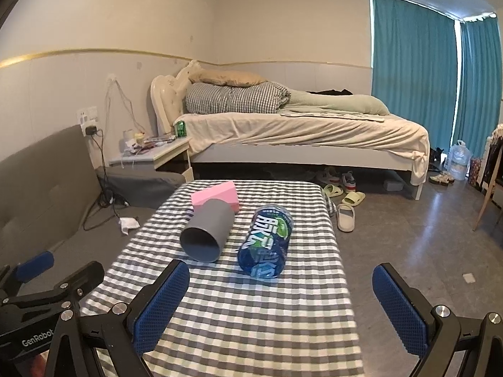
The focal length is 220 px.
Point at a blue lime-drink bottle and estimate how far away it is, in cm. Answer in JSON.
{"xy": [263, 251], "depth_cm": 27.8}
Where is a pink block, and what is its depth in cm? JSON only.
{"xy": [225, 191], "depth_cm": 44.2}
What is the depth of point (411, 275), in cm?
91.2
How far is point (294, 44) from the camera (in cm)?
238.2
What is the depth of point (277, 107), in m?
1.586
